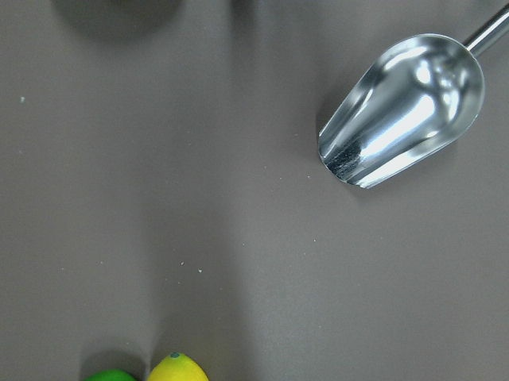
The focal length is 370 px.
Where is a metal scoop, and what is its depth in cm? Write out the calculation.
Location: (402, 107)
Endpoints: (393, 45), (449, 143)
Size in the image = √((449 − 393)² + (143 − 45)²) = 113 px
Actual size ≈ 10.0 cm
Distance = focal length × actual size ÷ size in the image = 370 × 10.0 ÷ 113 = 32.7 cm
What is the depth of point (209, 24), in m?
0.353
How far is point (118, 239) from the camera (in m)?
0.369
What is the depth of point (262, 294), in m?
0.366
